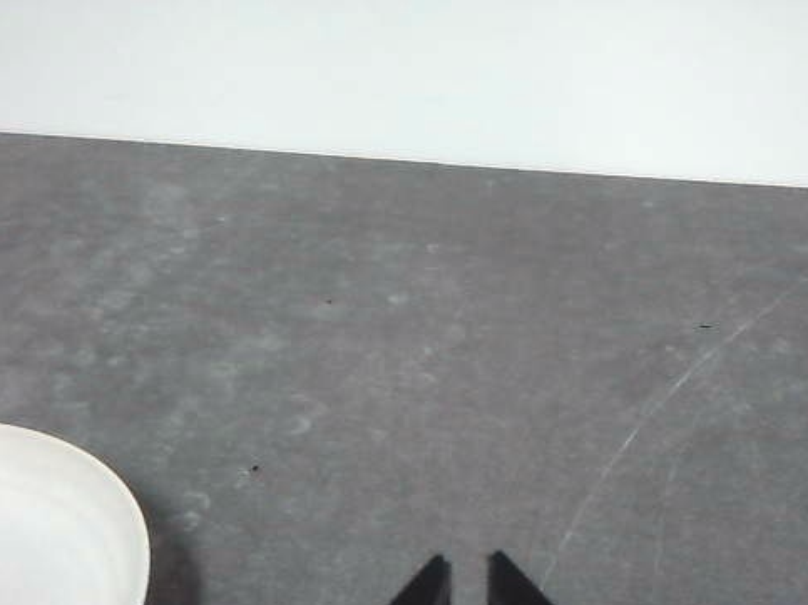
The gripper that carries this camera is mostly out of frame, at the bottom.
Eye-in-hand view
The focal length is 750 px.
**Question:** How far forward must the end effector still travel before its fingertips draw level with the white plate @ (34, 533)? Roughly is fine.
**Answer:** 13 centimeters

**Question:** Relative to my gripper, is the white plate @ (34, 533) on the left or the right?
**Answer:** left

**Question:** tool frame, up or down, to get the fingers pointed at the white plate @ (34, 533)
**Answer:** down

